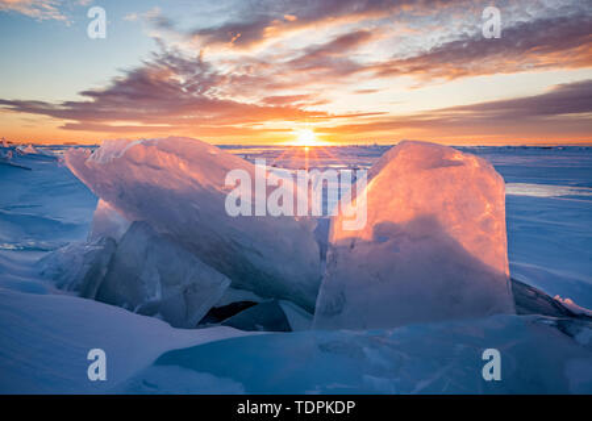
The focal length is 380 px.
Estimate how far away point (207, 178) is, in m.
1.492
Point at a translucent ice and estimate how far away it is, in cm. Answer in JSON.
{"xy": [420, 245], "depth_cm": 126.3}
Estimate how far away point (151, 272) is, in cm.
155.8
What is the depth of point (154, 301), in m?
1.477
